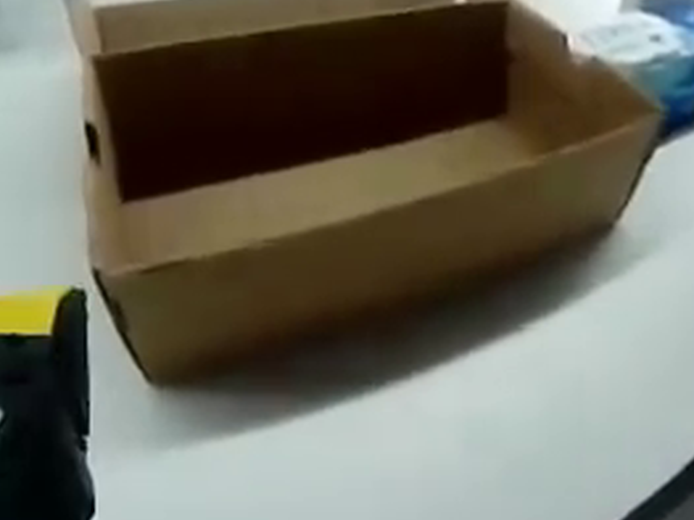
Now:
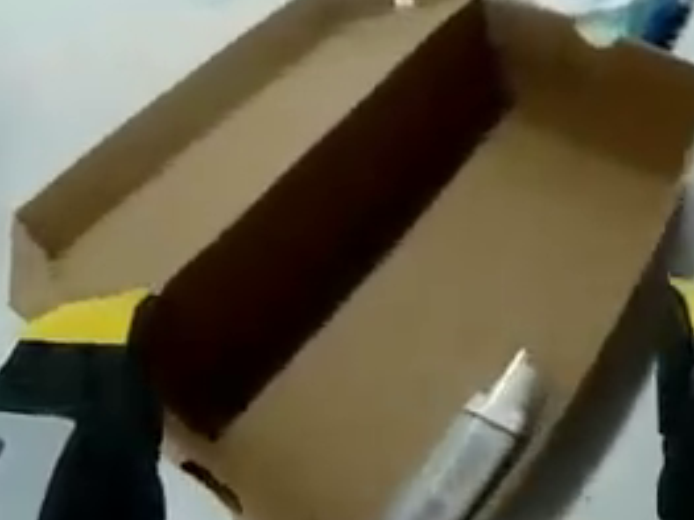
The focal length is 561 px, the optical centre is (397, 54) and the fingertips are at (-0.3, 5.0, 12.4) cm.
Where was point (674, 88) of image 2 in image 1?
[618, 103]
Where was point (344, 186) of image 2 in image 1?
[328, 74]
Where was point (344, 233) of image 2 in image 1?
[312, 116]
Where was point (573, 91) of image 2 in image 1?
[552, 105]
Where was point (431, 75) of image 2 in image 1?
[428, 42]
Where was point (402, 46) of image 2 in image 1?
[417, 7]
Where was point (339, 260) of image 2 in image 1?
[298, 136]
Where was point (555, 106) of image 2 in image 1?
[530, 116]
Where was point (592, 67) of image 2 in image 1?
[570, 83]
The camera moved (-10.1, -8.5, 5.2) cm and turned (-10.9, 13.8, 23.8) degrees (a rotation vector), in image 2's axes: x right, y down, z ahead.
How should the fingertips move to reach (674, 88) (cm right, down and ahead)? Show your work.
Match in image 1: (618, 103)
Lens distortion: large, but it mostly cancels out here
With the camera's turn undone = (618, 103) rotated by (10.9, -13.8, -23.8) degrees = (458, -63)
Disparity in x = 458 − 674 = -216 px
Pixels from centre = 458 − 397 = 61 px
Depth = (focal length × move right − pixels from centre × move ahead) / disparity = (561 × (-10.1) − 61 × 5.2) / (-216) = (-5666.1 − 317.2) / (-216) = -5983.3 / (-216) = 27.7 cm
Right of the camera ≈ 15.0 cm
Down from the camera ≈ 1.8 cm
From the fingertips = (right, down, depth) − fingertips = (15.0, 1.8, 27.7) − (-0.3, 5.0, 12.4) = (15.3, -3.2, 15.3) cm
If I closed now, would that point be between the fingertips? no
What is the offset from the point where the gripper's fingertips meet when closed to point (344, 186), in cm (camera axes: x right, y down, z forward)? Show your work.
Match in image 1: (328, 74)
Lens distortion: small
With the camera's turn undone = (328, 74) rotated by (10.9, -13.8, -23.8) degrees = (179, 24)
Disparity in x = 179 − 344 = -165 px
Pixels from centre = 179 − 397 = -218 px
Depth = (focal length × move right − pixels from centre × move ahead) / disparity = (561 × (-10.1) − (-218) × 5.2) / (-165) = (-5666.1 − (-1133.6)) / (-165) = -4532.5 / (-165) = 27.5 cm
Right of the camera ≈ -2.7 cm
Down from the camera ≈ 6.6 cm
From the fingertips = (right, down, depth) − fingertips = (-2.7, 6.6, 27.5) − (-0.3, 5.0, 12.4) = (-2.4, 1.6, 15.1) cm
If I closed now, would that point be between the fingertips? no
